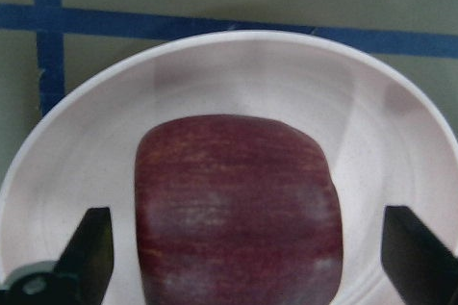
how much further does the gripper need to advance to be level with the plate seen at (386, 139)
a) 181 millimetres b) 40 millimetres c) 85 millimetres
b)
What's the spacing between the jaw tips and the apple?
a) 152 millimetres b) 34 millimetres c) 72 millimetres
b)
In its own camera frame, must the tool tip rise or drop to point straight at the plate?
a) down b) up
b)
